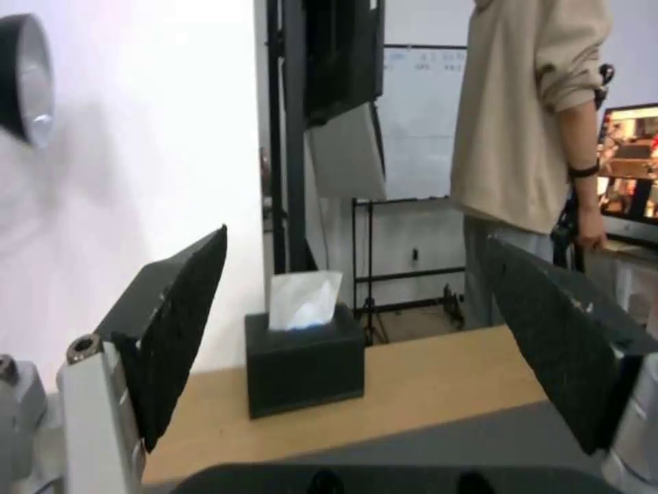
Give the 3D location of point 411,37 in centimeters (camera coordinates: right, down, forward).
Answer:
(67.9, -127.0, 268.2)

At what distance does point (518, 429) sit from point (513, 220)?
711 mm

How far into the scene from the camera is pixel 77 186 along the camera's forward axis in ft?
1.924

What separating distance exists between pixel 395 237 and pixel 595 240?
1.989 meters

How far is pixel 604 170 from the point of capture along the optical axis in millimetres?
1552

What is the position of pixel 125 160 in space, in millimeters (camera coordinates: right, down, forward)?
(-366, -116, 597)

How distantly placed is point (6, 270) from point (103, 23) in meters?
0.368

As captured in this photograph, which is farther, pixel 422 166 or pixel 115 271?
pixel 422 166

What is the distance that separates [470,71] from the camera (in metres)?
1.215

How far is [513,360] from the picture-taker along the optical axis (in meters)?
0.677

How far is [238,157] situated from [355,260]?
2259 mm

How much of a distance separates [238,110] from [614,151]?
1746 millimetres

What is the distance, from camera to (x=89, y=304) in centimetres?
61.7

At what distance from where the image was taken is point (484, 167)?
112.3 centimetres

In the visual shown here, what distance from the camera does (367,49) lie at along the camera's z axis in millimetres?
635

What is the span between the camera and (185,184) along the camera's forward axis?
0.624 metres

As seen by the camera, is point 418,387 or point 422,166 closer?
point 418,387

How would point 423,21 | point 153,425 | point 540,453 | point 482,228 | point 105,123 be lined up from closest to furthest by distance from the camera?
point 153,425, point 540,453, point 105,123, point 482,228, point 423,21

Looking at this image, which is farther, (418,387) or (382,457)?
(418,387)

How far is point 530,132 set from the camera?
3.359ft

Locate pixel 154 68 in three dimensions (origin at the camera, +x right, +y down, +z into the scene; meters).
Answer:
(-0.308, -0.237, 0.587)

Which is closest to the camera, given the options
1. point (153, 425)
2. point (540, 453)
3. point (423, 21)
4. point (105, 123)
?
point (153, 425)

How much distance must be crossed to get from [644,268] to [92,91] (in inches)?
71.47
